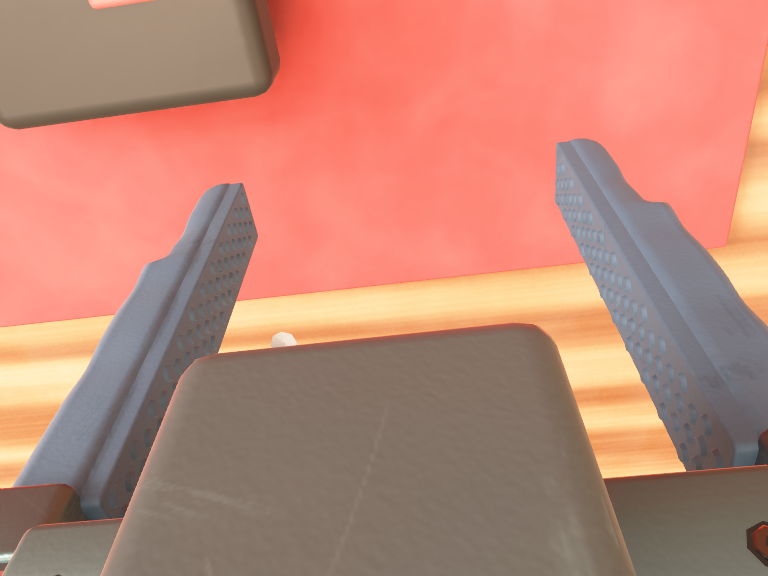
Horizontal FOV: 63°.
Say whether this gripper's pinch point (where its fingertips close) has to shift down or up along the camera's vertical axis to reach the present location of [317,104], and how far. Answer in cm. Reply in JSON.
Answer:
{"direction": "up", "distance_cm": 5.8}

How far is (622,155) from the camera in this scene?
299 mm

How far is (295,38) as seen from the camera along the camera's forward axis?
269 mm

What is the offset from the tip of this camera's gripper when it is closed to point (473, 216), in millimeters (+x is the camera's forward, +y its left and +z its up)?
(152, -41, 11)

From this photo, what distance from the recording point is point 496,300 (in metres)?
0.357

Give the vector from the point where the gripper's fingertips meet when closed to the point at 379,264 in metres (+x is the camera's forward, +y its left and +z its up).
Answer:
(0.169, 0.007, -0.013)

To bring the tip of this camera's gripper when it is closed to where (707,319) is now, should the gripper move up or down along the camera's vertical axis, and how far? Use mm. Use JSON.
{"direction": "down", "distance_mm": 31}

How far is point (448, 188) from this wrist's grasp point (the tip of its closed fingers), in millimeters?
147

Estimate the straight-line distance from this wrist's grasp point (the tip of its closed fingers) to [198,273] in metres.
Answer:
0.061

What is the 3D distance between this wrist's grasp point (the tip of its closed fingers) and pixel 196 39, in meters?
0.106

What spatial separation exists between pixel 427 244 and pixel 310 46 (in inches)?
4.48

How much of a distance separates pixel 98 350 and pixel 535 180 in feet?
0.791

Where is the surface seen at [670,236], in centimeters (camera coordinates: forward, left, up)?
(11.5, -5.3, 0.9)

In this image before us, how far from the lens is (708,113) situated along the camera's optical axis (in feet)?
0.942

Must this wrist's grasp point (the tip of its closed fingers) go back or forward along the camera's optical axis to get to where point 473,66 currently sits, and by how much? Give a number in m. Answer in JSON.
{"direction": "forward", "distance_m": 0.109}

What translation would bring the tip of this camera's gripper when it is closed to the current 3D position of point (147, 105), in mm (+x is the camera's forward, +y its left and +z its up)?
(67, 92, 42)

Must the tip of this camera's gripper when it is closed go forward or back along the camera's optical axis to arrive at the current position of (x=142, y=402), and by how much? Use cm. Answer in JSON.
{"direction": "back", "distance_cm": 6.8}

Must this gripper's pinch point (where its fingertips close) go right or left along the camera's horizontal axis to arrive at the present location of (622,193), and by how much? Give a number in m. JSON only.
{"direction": "right", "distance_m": 0.045}

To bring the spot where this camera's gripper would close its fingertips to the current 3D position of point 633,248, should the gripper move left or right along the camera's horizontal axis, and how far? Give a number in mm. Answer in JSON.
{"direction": "right", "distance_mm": 41}

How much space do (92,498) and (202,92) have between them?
179 mm
